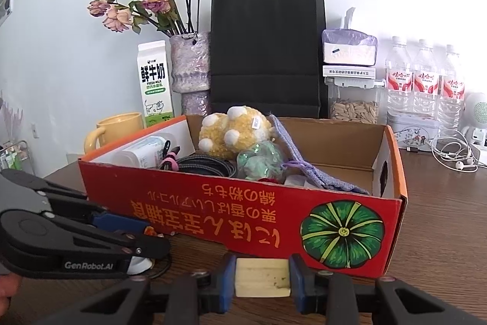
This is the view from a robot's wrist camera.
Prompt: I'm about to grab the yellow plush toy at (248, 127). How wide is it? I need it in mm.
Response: About 50 mm, judging by the image.

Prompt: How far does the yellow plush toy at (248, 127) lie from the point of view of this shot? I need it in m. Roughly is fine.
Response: Approximately 0.31 m.

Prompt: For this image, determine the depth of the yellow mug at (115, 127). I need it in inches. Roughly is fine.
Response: I'd say 18 in.

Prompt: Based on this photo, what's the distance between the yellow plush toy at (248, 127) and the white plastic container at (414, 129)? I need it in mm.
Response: ~347 mm

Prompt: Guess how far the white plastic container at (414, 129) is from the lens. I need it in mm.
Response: Estimated at 468 mm.

